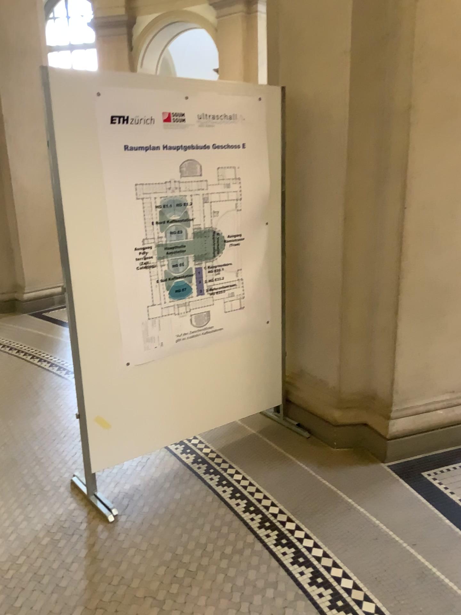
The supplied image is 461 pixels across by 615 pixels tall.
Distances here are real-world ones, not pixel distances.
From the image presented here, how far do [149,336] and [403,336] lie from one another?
4.34 ft

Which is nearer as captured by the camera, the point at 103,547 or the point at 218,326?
the point at 103,547

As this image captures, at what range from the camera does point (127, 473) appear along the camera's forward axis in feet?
8.61

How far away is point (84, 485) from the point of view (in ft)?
7.98

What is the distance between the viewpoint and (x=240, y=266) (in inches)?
108

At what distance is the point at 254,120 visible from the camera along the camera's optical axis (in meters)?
2.61

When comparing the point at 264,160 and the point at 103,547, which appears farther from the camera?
the point at 264,160

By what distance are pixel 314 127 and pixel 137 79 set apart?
975 millimetres

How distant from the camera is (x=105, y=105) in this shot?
2.15 m

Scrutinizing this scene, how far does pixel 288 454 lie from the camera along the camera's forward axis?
2.81 metres

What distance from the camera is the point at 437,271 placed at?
103 inches

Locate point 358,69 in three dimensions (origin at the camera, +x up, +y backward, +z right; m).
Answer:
(1.14, -2.46, 0.61)

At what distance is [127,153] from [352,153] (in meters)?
1.11

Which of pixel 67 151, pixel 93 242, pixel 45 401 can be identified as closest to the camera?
pixel 67 151

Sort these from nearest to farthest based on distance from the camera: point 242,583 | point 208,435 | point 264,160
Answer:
point 242,583, point 264,160, point 208,435

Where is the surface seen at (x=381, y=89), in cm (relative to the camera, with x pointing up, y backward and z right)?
(104, -244, 72)

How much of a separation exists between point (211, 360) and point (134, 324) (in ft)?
1.70

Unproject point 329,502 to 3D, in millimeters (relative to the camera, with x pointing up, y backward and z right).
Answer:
(-922, -2396, 458)

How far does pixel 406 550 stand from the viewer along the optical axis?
2.09 metres

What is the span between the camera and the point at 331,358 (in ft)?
9.54

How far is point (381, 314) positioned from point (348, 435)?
0.70m

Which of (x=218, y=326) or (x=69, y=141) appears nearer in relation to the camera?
(x=69, y=141)

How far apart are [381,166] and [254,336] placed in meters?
1.12
